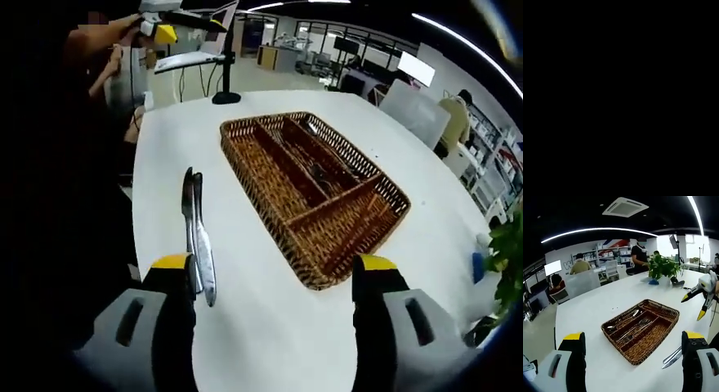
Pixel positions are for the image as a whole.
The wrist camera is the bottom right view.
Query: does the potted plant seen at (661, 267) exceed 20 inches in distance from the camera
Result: Yep.
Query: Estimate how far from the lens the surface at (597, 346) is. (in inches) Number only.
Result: 13.4
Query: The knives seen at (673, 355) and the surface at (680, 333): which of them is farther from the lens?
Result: surface at (680, 333)
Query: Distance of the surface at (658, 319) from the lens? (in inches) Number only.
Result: 15.5
